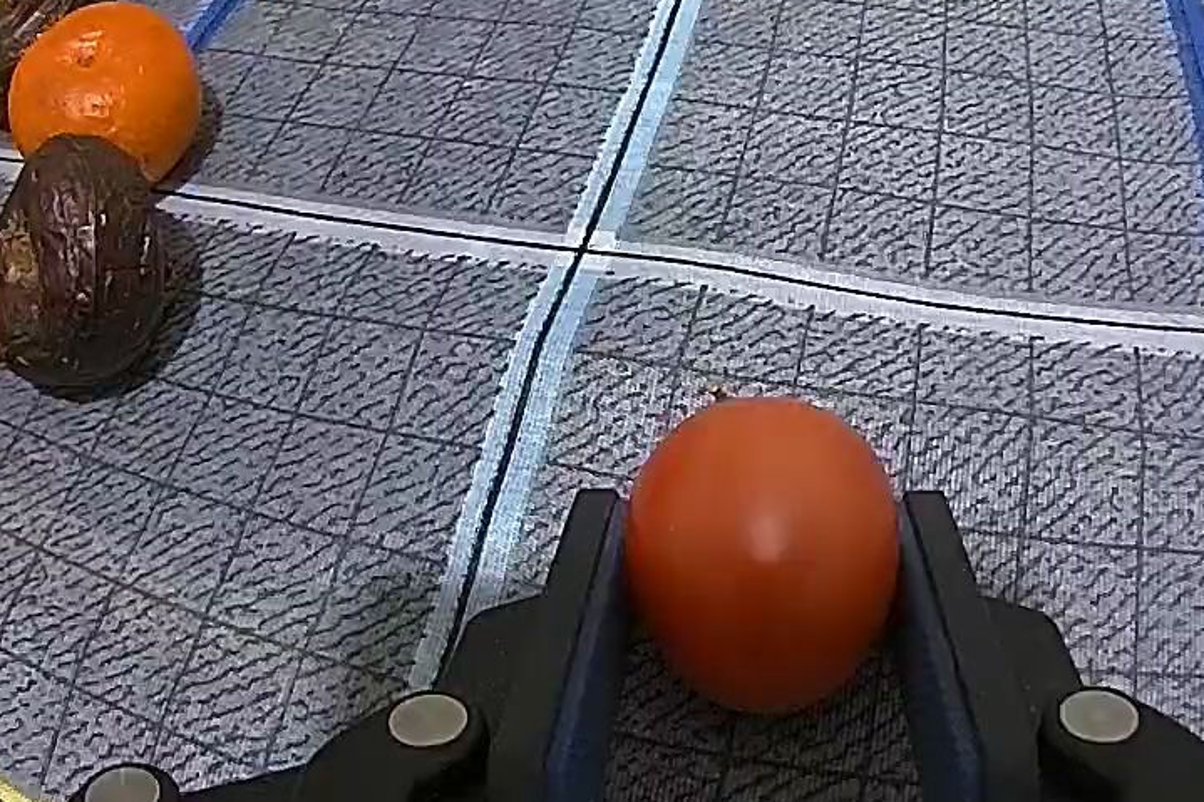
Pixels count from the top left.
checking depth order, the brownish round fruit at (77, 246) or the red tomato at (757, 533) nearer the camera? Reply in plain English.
The red tomato sits closer.
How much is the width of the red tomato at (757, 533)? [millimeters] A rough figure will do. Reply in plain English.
roughly 28 millimeters
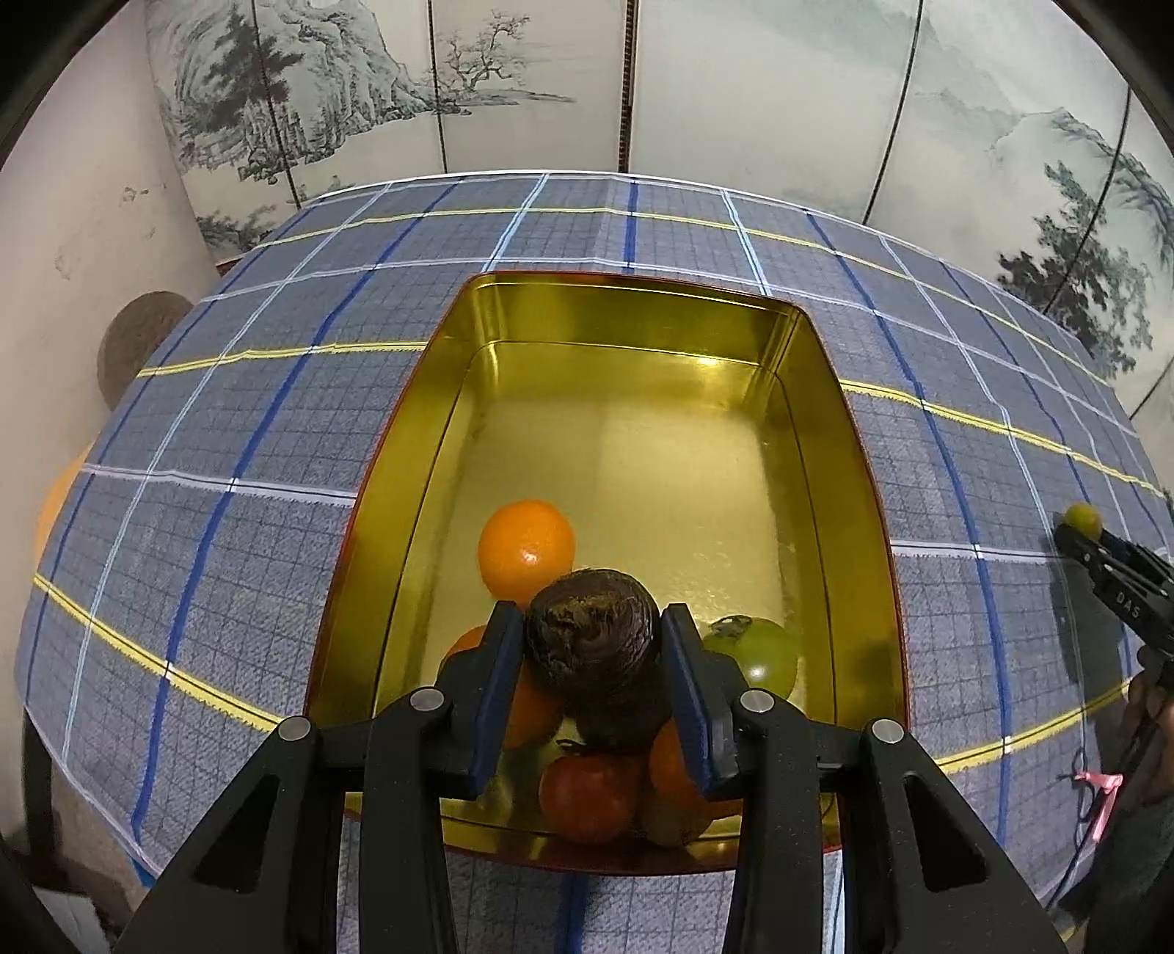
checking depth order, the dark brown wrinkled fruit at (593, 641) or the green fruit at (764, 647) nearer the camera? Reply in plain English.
The dark brown wrinkled fruit sits closer.
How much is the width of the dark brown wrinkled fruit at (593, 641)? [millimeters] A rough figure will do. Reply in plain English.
roughly 35 millimeters
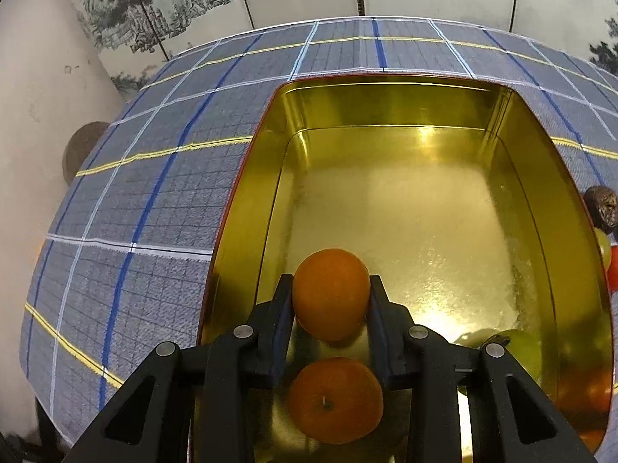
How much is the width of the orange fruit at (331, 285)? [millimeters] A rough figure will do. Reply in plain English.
roughly 31 millimeters
